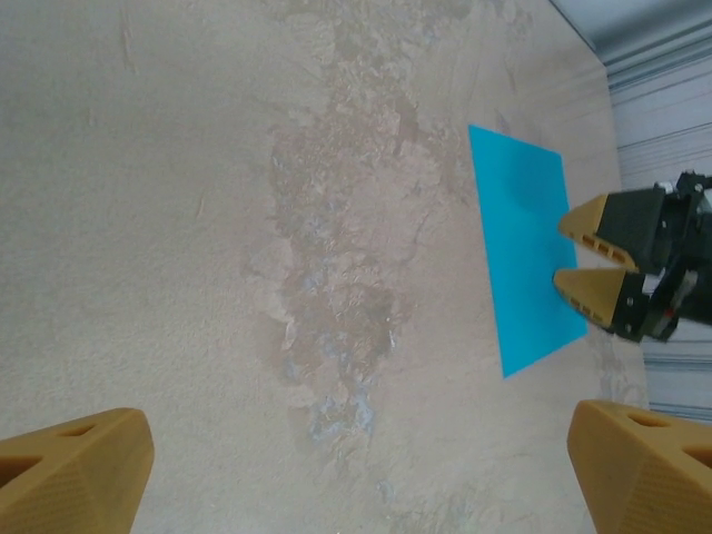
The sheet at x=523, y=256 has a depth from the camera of 37.5 cm.
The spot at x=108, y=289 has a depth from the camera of 14.5 cm.
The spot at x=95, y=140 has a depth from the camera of 14.7 cm.
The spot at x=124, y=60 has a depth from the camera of 15.8 cm.
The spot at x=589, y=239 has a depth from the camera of 32.3 cm.
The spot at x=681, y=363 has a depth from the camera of 62.4 cm.
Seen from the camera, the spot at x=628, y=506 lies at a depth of 7.6 cm.
